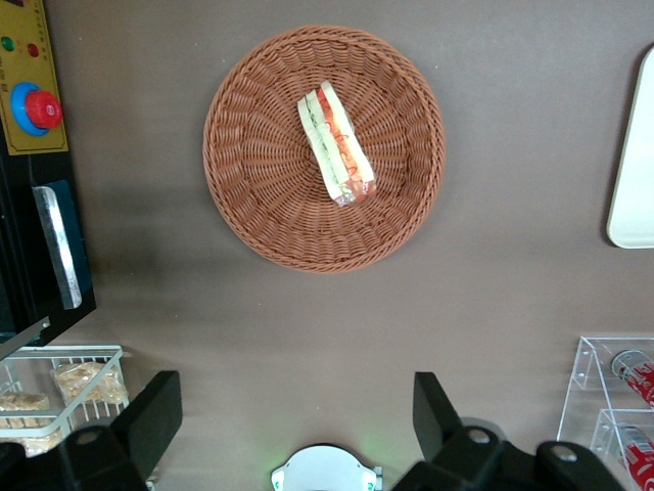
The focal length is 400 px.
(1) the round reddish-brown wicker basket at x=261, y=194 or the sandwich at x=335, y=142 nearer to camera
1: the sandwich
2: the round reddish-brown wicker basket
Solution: 1
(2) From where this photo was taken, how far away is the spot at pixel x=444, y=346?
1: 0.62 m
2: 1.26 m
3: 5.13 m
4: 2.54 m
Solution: 1
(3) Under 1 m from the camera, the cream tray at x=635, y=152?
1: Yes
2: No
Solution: 1
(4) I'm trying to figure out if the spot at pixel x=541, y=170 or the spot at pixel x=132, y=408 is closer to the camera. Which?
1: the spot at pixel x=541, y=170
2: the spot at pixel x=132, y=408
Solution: 2
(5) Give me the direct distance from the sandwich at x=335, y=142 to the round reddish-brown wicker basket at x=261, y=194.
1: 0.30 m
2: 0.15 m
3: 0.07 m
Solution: 2
